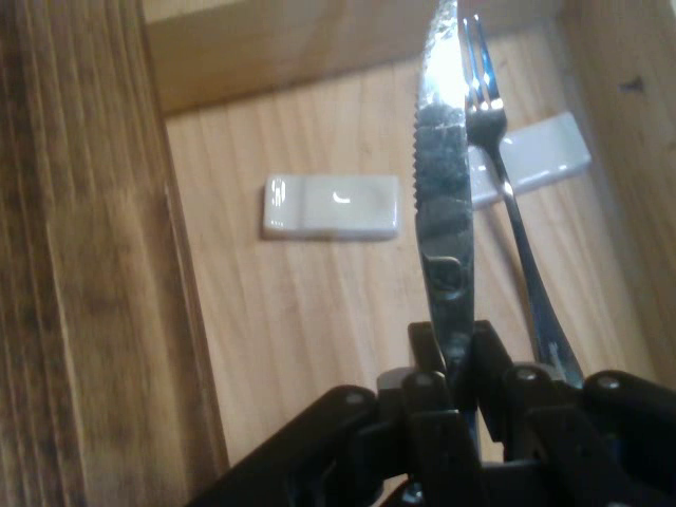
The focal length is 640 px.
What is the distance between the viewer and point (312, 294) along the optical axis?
14.34 inches

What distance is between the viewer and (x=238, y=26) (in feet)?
1.06

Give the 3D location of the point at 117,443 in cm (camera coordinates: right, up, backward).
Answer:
(-8.3, -7.2, -24.2)

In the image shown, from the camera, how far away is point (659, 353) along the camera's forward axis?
34.8 centimetres

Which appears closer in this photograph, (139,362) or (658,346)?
(139,362)

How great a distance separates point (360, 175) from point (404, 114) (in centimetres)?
5.3

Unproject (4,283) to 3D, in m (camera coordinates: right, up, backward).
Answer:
(-0.134, -0.012, -0.259)

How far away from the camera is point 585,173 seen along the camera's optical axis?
36.9 cm

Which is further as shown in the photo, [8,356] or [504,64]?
[504,64]

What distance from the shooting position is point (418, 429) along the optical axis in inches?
4.44

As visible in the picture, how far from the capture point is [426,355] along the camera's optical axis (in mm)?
162

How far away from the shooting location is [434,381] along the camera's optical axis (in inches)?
5.46

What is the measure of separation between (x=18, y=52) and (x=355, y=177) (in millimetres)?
174

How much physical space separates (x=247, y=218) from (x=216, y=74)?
82 mm

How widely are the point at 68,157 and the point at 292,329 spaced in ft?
0.50

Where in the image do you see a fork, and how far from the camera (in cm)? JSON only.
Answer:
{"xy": [507, 202], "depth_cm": 35.1}

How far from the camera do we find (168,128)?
388 mm

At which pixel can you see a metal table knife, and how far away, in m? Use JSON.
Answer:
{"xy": [444, 189], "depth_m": 0.162}
